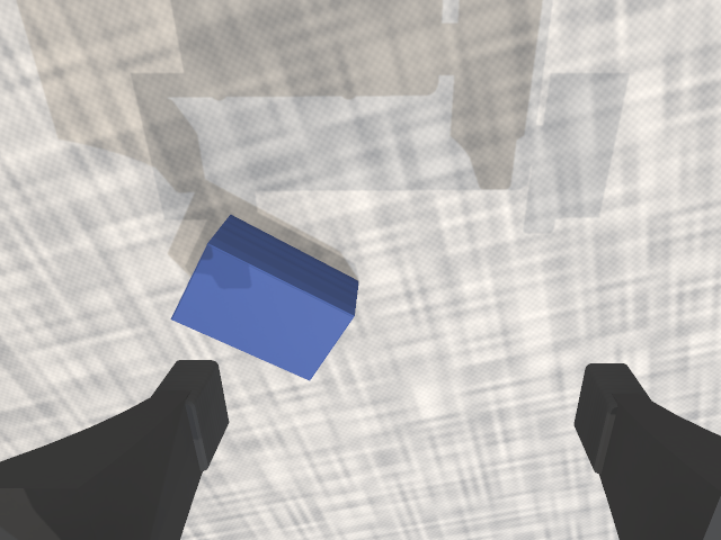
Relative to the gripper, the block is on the left.
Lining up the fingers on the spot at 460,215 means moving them 2.0 centimetres right and 2.2 centimetres up.
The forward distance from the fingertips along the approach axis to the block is 4.3 centimetres.
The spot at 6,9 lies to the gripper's left.
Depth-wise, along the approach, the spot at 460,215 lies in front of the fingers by 6.7 centimetres.
